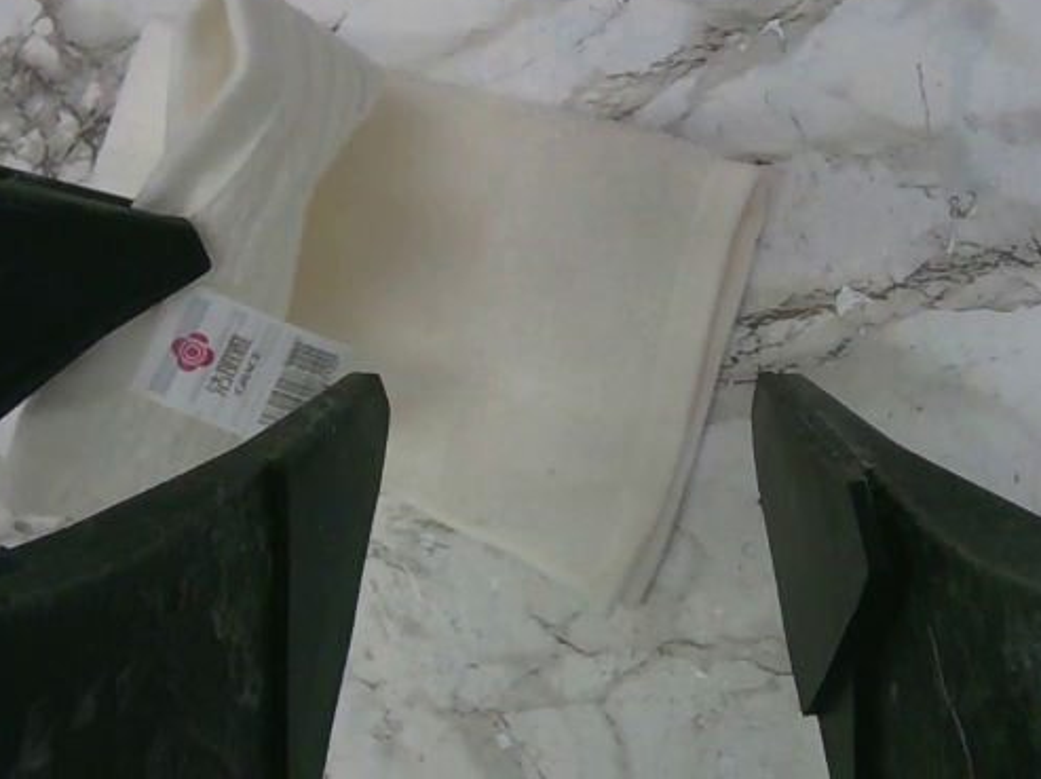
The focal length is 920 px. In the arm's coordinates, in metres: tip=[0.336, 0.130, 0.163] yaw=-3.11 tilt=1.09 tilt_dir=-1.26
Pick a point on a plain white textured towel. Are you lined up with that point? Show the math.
Plain white textured towel: pixel (516, 252)
Where the gripper would land if lowered straight down: (813, 399)
Offset right in the image ≈ -0.106 m
Offset up in the image ≈ 0.053 m
Image right, in the arm's axes = (cos(yaw), sin(yaw)) = (cos(-3.11), sin(-3.11)) = (-1.000, -0.032)
Image up, in the arm's axes = (-sin(yaw), cos(yaw)) = (0.032, -1.000)
Move = offset right × image right + offset up × image up = -0.106 × (-1.000, -0.032) + 0.053 × (0.032, -1.000) = (0.108, -0.050) m
Target = tip + move = (0.336, 0.130) + (0.108, -0.050) = (0.444, 0.080) m
Distance to move = √(0.108² + (-0.050)²) = 0.119 m
Lined up (within 0.02 m)? 0.119 ≥ 0.02, so no
